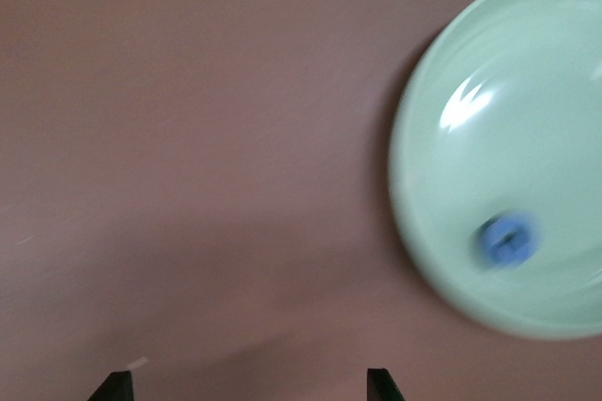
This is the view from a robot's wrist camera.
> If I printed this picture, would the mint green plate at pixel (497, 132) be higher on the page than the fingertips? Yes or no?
Yes.
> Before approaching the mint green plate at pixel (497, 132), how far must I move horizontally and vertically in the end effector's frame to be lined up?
142 millimetres right and 110 millimetres up.
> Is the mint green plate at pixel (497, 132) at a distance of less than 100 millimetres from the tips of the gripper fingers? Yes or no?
No.
